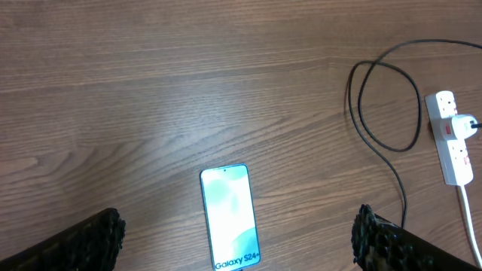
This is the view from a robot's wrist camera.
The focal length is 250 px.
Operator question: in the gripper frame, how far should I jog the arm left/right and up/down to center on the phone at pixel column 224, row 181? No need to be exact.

Left by 26mm, down by 157mm.

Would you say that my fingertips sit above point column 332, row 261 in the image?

Yes.

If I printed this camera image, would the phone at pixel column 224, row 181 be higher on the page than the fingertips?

Yes.

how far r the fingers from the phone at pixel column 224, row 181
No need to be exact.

Around 287mm.

